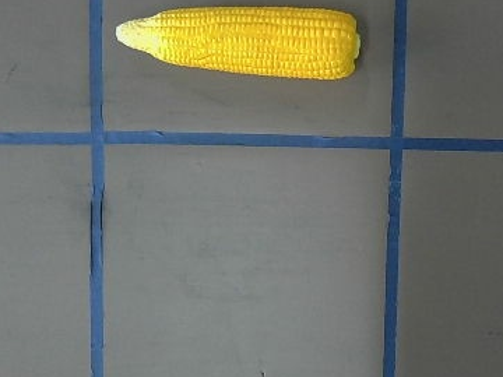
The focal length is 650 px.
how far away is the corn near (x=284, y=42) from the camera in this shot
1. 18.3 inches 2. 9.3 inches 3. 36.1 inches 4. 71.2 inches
1

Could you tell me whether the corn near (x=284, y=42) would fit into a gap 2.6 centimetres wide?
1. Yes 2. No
2

